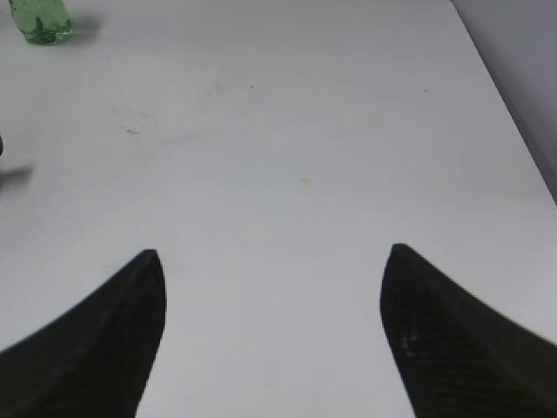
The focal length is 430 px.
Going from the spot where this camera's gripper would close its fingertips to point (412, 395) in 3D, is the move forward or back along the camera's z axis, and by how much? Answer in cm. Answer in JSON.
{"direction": "back", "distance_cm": 1.8}

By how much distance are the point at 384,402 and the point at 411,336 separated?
21.8 cm

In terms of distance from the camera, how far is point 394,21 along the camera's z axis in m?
0.569

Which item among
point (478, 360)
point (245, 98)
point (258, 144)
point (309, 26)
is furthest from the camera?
point (309, 26)

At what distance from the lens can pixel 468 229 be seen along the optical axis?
1.229ft

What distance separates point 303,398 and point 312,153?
0.222 metres

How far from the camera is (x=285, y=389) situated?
0.290 m

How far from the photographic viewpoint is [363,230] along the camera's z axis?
370mm

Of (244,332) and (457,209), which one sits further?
(457,209)

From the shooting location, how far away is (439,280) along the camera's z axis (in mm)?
98

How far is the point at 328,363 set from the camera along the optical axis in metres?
0.302

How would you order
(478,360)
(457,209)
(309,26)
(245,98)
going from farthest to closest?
(309,26) > (245,98) > (457,209) > (478,360)

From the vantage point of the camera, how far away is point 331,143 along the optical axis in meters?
0.431

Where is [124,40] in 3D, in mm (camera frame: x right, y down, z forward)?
(-189, -185, 522)

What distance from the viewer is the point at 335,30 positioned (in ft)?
1.807

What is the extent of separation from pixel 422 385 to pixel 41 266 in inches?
12.84

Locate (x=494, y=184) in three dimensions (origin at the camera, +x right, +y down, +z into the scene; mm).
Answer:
(203, -9, 407)

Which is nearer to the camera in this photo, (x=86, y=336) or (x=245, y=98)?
(x=86, y=336)

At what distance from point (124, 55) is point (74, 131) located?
5.11 inches

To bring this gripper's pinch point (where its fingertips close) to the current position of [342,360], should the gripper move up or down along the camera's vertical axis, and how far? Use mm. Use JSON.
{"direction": "down", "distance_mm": 93}

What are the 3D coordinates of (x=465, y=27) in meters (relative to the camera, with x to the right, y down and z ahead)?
(0.240, -0.216, 0.561)

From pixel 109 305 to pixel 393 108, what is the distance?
426mm

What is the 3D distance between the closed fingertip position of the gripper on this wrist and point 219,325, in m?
0.211

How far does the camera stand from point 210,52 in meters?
0.515

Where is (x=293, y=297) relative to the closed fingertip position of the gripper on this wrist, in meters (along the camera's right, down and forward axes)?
(0.011, 0.055, 0.209)

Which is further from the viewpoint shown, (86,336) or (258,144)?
(258,144)

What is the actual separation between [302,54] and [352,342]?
34.7cm
